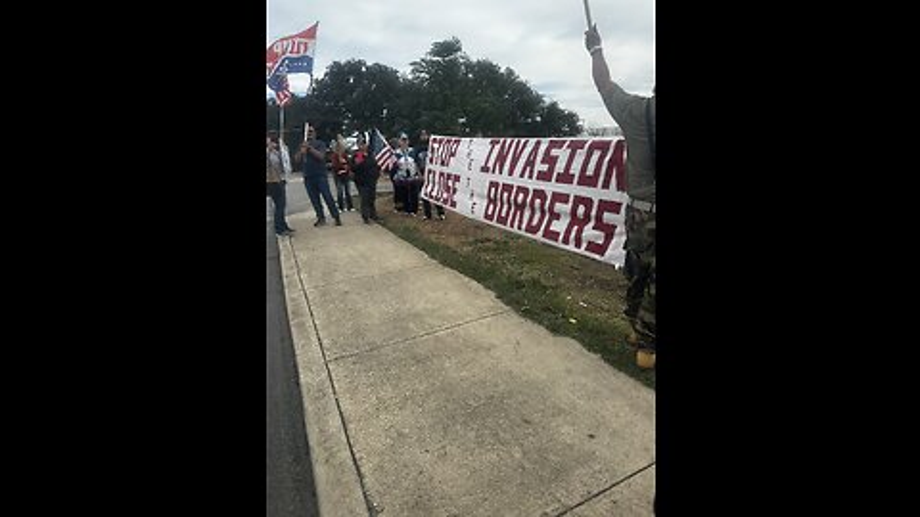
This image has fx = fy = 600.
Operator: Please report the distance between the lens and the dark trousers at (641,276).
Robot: Looks like 386.6 centimeters.
